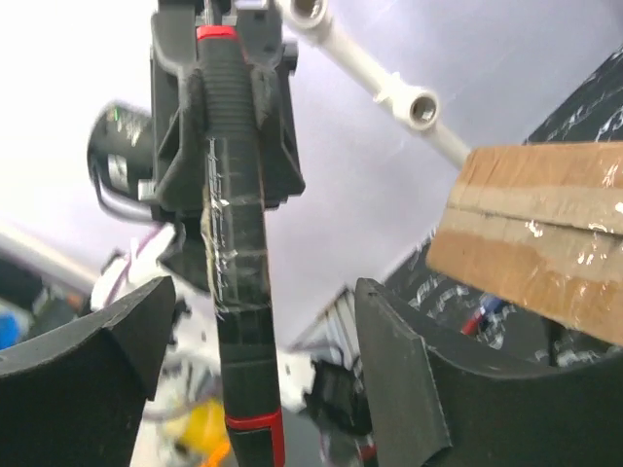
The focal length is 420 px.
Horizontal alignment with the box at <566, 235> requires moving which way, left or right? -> Right.
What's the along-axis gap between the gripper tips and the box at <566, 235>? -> 0.11 m.
